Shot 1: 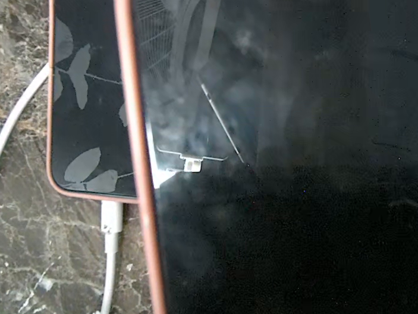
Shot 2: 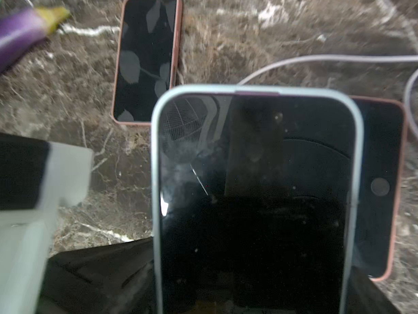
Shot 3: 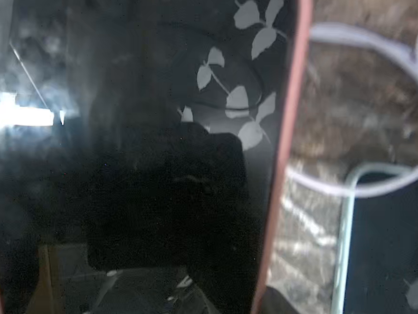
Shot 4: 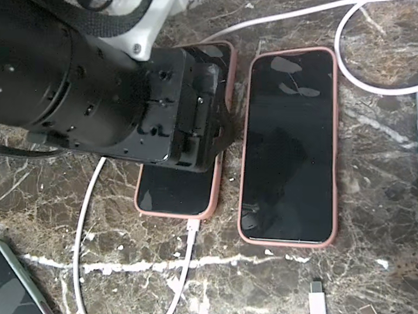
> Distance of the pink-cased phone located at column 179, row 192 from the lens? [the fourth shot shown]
Roughly 30.8 centimetres.
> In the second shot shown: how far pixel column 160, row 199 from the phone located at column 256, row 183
Roughly 3.5 centimetres.
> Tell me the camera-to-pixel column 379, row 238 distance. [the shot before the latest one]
Roughly 22.2 centimetres.
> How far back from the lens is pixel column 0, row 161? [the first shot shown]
Roughly 27.0 centimetres.
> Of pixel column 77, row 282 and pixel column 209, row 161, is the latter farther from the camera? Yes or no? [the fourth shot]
No.
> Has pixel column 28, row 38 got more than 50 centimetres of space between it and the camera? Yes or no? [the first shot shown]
No.
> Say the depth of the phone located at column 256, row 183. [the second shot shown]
Roughly 8.1 centimetres.
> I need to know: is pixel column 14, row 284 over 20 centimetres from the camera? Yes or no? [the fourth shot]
Yes.
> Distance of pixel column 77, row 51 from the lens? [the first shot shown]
Roughly 23.1 centimetres.
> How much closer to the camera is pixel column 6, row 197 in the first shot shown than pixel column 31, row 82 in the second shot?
7.5 centimetres.
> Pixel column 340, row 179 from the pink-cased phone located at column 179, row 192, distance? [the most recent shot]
Roughly 13.0 centimetres.
